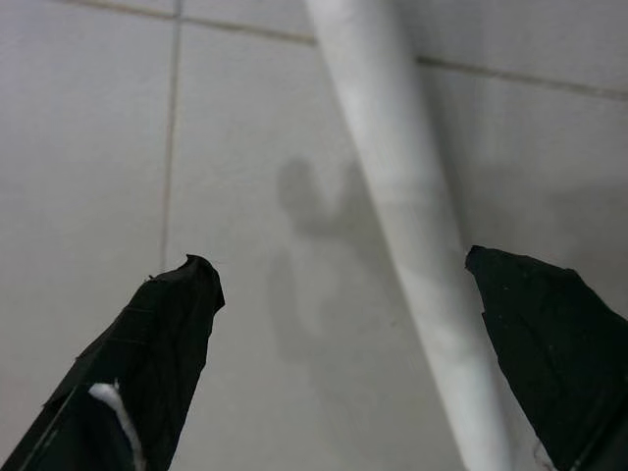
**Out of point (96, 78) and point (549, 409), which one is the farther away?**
Point (96, 78)

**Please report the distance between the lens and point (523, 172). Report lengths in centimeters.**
16.9 centimetres

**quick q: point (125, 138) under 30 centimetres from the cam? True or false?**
True

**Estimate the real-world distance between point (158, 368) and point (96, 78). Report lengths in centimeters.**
16.9 centimetres

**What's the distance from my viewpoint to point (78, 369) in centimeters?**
6.2 centimetres

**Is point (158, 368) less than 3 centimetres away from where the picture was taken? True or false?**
False

